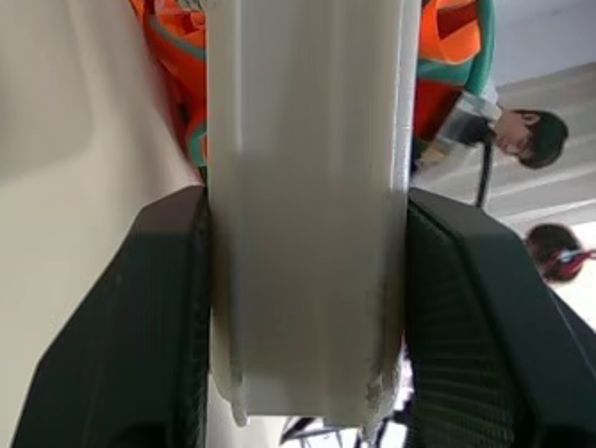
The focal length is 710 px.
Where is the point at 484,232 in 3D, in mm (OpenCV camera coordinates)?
(19, 1, 76)

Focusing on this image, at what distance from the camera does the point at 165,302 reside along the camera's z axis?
2.64 inches

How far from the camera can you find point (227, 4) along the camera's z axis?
8.0cm

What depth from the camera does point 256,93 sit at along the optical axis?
81 mm

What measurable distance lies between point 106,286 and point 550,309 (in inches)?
1.66

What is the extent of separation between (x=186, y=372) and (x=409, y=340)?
0.115ft

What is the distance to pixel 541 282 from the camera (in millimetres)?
69

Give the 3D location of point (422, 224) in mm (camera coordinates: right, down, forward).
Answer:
(14, 0, 81)

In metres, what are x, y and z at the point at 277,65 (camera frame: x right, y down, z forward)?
(-0.002, -0.018, 0.080)

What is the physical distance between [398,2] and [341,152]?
1.8 centimetres

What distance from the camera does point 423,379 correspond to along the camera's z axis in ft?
0.27

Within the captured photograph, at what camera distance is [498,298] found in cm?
6.7

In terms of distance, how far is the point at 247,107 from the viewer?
0.08m

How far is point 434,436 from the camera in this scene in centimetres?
8.0

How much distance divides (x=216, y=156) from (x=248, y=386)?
3.1 centimetres

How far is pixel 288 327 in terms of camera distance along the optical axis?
0.293ft

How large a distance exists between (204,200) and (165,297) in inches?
0.92
